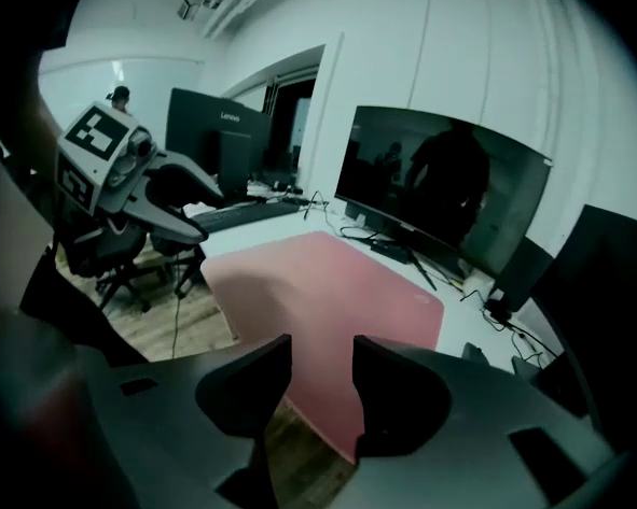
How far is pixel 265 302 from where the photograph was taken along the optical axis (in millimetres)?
266

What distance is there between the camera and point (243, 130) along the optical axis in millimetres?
608

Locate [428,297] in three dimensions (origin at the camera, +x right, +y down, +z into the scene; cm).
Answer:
(27.7, 11.0, 35.5)

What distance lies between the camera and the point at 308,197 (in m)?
0.980

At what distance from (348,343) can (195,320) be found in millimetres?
1197

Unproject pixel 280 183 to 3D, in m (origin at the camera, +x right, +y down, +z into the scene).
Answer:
(-0.229, -0.427, 0.926)

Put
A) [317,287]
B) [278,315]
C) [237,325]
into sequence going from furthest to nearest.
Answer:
[317,287]
[278,315]
[237,325]

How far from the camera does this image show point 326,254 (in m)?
0.436

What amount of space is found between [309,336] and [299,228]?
0.389m

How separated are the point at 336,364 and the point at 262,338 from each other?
11.0 cm

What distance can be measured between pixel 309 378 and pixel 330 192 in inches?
33.85

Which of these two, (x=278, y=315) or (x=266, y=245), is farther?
(x=266, y=245)

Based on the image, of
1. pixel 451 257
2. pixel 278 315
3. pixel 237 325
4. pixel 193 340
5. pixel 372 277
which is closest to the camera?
pixel 237 325

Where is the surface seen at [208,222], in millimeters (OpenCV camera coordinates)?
(-321, -94, 425)

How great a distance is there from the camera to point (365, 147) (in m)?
0.480

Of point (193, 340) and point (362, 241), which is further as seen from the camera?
point (193, 340)

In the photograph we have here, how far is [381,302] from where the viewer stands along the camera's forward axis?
315 mm

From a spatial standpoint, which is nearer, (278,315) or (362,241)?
(278,315)

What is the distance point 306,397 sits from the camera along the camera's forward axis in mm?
156

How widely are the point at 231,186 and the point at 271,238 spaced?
386 mm

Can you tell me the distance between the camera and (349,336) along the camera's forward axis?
0.785 ft

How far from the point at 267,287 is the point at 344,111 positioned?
90.7 centimetres

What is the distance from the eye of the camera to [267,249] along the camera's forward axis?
40.3cm
